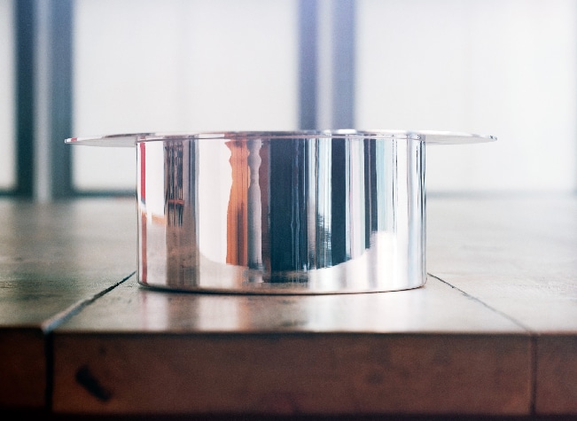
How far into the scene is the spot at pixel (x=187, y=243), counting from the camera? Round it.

About 25 inches from the camera.

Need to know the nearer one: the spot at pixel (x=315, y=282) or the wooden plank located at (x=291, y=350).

The wooden plank located at (x=291, y=350) is nearer.

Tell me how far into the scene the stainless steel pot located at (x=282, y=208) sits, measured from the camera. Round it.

Approximately 24 inches.

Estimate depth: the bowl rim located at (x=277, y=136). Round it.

Approximately 24 inches.

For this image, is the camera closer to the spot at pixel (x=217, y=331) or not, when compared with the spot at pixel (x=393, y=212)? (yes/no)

Yes.

